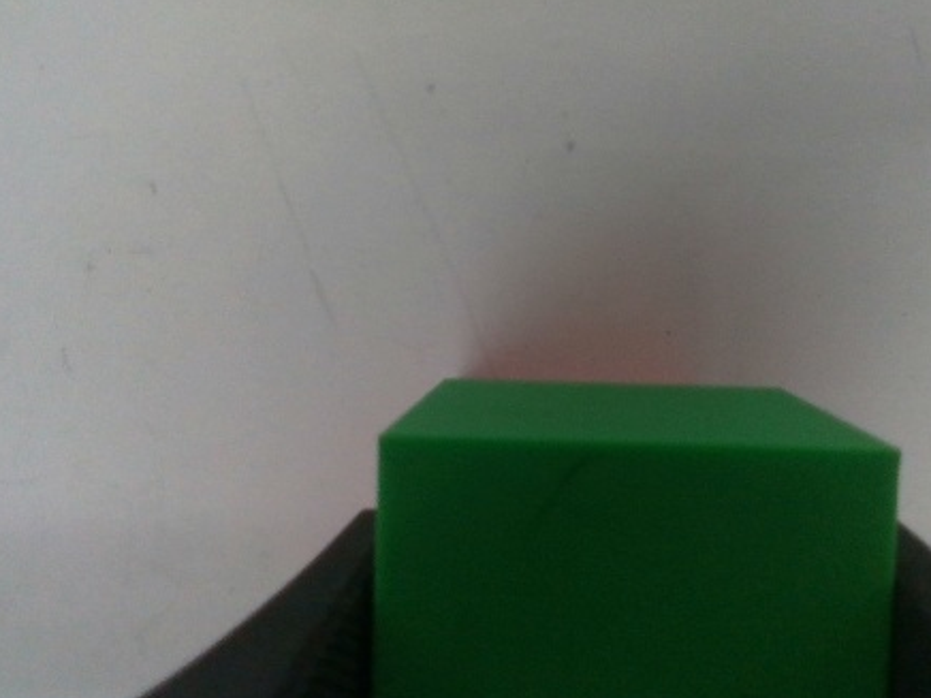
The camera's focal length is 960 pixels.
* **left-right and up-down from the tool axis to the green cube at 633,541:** right: 1 millimetre / up: 17 millimetres
